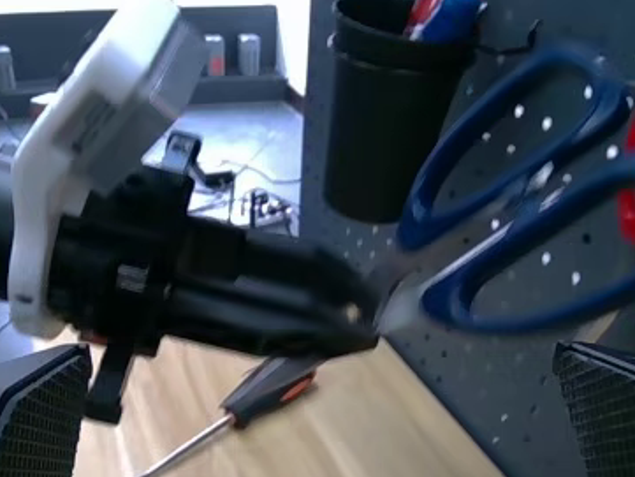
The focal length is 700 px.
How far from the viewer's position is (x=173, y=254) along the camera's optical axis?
214 millimetres

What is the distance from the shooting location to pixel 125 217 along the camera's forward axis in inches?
8.12

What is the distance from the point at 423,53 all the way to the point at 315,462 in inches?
10.67

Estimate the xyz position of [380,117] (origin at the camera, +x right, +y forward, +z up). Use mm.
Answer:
(33, 383, 64)

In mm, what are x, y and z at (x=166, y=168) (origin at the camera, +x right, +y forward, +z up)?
(-49, 224, 23)

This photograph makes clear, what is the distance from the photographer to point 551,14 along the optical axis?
1.192 feet

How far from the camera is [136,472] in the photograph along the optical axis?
1.468 ft

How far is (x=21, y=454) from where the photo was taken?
7.3 cm

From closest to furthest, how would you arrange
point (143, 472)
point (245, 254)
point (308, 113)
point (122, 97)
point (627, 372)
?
point (627, 372) → point (122, 97) → point (245, 254) → point (143, 472) → point (308, 113)

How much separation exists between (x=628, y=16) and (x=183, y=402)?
14.73 inches

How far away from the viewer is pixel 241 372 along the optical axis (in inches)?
21.57

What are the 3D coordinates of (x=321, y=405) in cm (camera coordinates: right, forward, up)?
(0.2, 51.8, -12.6)

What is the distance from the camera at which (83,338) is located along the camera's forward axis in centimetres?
22.0

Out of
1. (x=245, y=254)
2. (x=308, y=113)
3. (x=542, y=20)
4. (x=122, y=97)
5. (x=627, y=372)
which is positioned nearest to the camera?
(x=627, y=372)

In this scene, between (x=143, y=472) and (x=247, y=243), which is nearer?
(x=247, y=243)

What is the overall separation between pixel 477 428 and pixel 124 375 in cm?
33.9

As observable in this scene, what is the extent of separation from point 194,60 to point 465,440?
386 millimetres

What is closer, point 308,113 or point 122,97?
point 122,97

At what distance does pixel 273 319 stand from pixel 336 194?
0.202 m

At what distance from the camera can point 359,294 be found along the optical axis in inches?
10.06

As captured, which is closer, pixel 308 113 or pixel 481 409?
pixel 481 409

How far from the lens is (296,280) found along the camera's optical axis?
24.2 cm

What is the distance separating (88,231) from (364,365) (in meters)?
0.394
